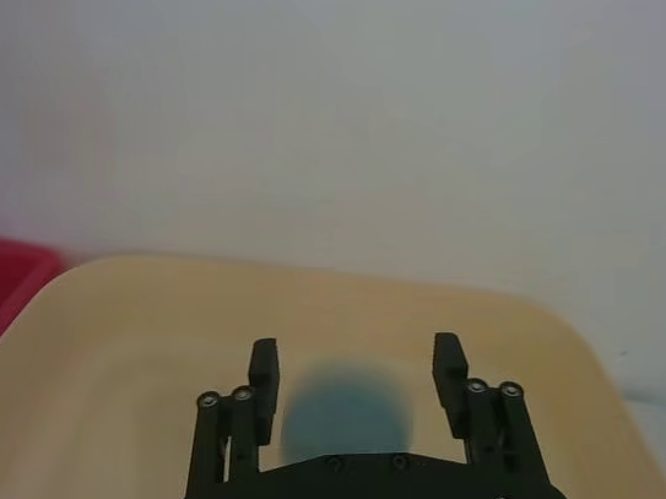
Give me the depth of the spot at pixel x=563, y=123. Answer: Around 276 mm.
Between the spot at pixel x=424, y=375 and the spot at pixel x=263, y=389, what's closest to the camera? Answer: It's the spot at pixel x=263, y=389.
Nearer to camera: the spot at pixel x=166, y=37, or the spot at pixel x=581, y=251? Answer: Closer: the spot at pixel x=166, y=37
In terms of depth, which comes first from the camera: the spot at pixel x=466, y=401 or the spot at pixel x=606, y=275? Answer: The spot at pixel x=466, y=401.
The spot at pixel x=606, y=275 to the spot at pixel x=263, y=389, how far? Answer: roughly 282 mm
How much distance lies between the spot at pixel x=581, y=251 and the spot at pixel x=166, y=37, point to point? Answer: Close to 292 mm.
